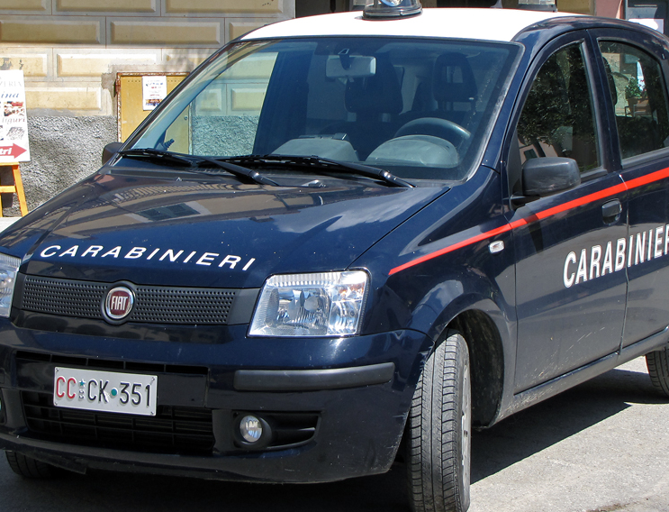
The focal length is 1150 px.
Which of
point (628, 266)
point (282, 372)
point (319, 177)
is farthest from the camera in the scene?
point (628, 266)

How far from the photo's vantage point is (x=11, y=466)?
4.36m

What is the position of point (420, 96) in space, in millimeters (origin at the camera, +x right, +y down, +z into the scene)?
(332, -620, 4461)

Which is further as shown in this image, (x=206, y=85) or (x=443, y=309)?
(x=206, y=85)

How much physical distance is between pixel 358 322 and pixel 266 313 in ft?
0.93

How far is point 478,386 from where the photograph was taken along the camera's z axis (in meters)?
4.20

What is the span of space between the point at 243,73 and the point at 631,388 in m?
2.65

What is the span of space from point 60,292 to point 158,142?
126 cm

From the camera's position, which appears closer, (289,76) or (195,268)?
(195,268)

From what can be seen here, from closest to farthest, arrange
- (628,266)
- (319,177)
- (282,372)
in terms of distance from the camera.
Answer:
(282,372) < (319,177) < (628,266)

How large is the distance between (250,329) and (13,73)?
991 cm

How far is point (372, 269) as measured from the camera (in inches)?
140

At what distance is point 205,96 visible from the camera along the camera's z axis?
5.00m

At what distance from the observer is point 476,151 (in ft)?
13.7

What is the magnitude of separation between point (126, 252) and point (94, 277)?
127 millimetres

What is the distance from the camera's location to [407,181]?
4.08 metres

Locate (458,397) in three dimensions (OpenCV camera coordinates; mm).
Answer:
(408, 463, 3807)

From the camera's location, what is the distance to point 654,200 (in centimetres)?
514

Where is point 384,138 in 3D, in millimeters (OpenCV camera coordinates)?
(189, -447, 4381)

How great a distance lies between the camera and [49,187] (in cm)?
1307

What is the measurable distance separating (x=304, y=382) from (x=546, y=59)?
1872 mm

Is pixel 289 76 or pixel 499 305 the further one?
pixel 289 76

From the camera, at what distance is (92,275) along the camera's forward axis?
12.0 ft
